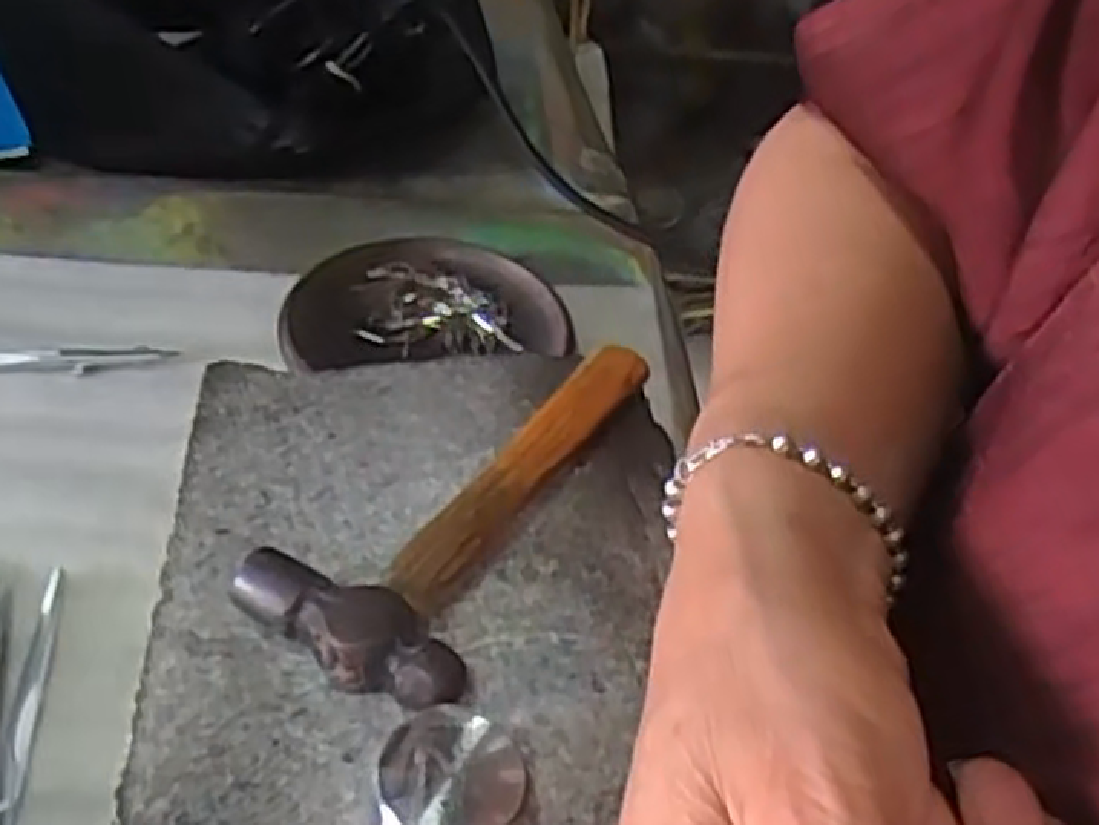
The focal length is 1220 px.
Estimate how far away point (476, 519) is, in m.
0.343
